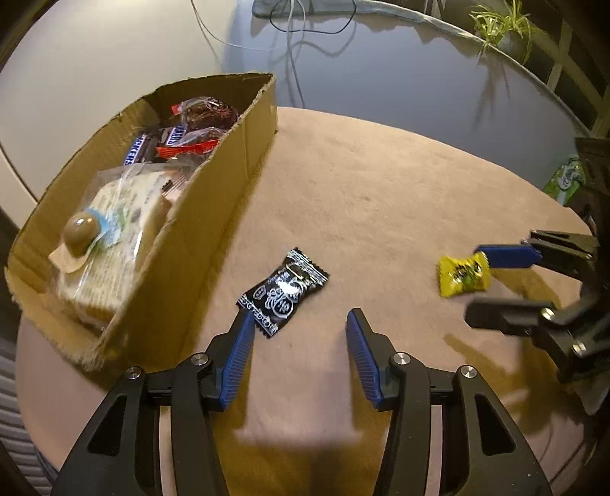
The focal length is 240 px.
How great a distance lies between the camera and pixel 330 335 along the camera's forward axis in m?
0.123

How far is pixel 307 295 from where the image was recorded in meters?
0.134

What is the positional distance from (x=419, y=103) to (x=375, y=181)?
0.532 m

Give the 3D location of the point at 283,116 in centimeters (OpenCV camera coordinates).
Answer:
(-2.0, -15.9, 24.1)

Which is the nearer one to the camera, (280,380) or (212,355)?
(212,355)

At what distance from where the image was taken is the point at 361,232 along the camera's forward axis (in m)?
0.159

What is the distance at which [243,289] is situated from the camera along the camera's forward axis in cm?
13.5

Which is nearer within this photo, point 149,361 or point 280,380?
point 149,361

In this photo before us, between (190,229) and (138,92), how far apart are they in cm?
34.3

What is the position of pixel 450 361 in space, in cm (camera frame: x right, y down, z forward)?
(9.4, 6.7, 11.4)

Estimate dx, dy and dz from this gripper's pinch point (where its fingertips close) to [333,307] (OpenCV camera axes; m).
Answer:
(0.019, -0.004, 0.001)

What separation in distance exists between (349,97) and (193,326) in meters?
0.663

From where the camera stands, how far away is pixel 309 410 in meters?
0.101

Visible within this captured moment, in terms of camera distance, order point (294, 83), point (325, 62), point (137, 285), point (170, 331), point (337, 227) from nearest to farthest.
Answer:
point (137, 285), point (170, 331), point (337, 227), point (325, 62), point (294, 83)

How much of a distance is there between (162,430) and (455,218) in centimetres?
26.4

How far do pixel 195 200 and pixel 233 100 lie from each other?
0.177 m

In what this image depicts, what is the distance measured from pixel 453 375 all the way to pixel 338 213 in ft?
0.423

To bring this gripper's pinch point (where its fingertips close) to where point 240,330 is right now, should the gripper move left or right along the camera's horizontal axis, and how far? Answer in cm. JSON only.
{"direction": "left", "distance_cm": 2.7}

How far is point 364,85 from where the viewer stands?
0.497 meters

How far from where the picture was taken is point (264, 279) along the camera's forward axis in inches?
5.45

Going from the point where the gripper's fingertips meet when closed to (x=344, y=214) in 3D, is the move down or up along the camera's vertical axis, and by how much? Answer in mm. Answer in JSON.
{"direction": "up", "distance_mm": 63}

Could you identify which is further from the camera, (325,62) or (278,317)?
(325,62)

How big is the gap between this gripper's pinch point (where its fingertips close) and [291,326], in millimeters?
9

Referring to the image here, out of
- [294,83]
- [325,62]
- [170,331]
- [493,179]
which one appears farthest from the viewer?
[294,83]

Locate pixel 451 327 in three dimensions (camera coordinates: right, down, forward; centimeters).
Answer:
(9.8, 4.8, 12.5)

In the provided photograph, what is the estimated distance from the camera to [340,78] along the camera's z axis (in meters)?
0.495

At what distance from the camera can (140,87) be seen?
0.770 ft
